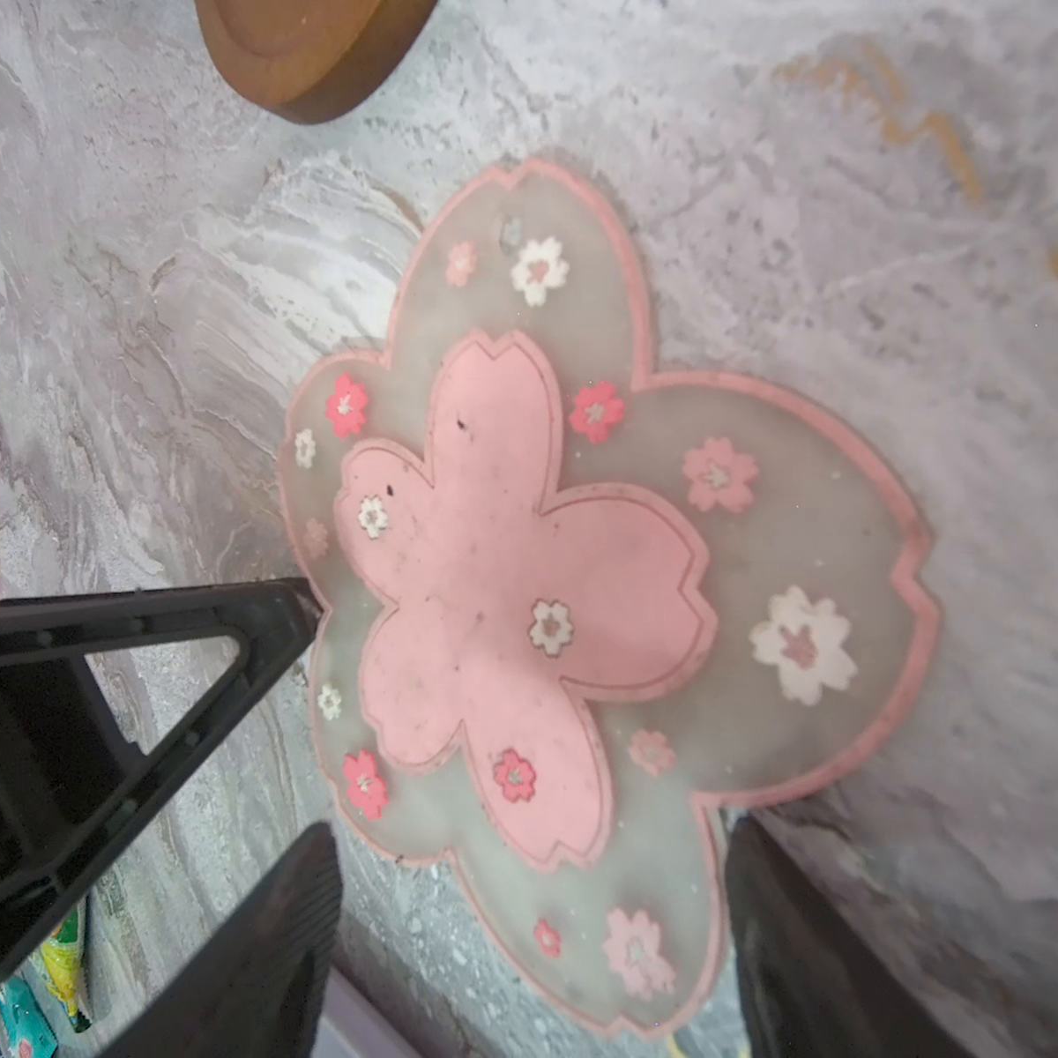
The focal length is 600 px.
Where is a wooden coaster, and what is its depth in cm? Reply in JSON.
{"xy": [302, 56], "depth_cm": 13.7}
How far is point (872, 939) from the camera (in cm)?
8.5
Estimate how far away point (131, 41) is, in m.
0.220
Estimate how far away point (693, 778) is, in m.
0.100
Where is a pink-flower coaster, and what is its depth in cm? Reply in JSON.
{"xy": [614, 556], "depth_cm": 10.5}
